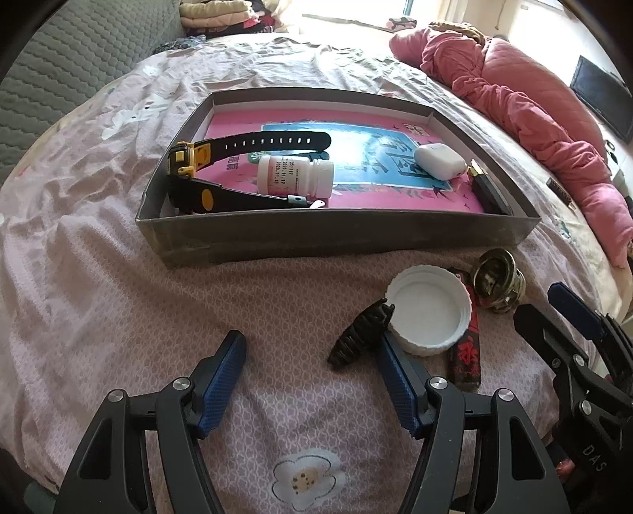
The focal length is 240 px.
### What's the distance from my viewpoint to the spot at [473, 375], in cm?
10.6

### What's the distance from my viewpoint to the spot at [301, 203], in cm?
12.1

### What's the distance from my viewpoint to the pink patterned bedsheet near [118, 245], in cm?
11.9

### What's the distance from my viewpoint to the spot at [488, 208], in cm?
17.2

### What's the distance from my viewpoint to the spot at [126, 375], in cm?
8.7

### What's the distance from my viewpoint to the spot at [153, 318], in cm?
10.6

